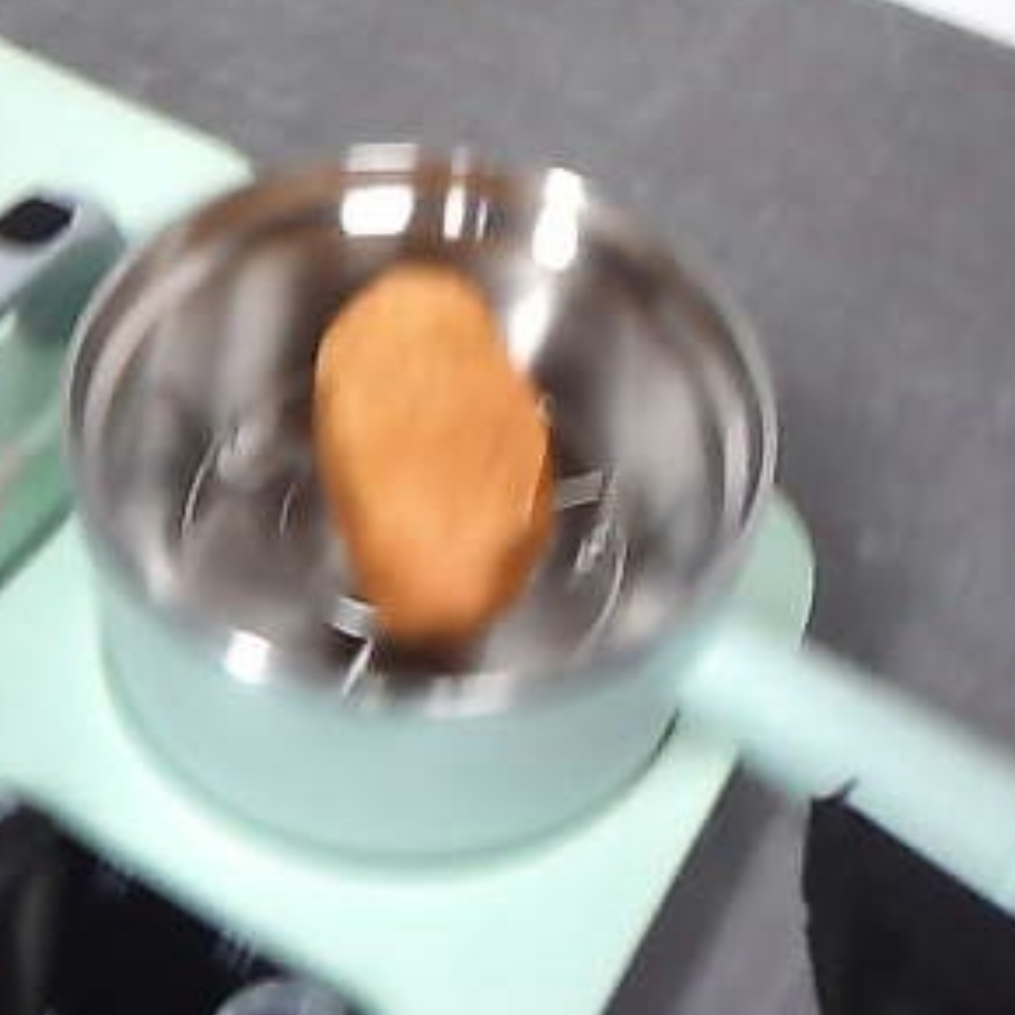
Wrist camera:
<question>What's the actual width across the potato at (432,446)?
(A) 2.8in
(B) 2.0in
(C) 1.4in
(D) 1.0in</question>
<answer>B</answer>
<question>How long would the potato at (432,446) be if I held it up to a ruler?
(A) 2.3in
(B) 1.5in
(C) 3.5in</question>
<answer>C</answer>
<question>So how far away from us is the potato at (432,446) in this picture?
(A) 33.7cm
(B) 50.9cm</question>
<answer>A</answer>
